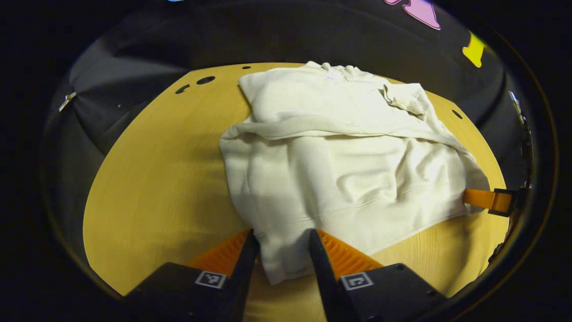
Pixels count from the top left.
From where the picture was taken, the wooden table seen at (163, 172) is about 181mm away.
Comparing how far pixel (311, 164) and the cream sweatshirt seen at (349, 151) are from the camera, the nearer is pixel (311, 164).
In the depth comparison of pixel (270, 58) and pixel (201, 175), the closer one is pixel (201, 175).
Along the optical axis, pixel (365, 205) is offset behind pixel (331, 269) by 73mm.
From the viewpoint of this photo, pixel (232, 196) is 159mm away.
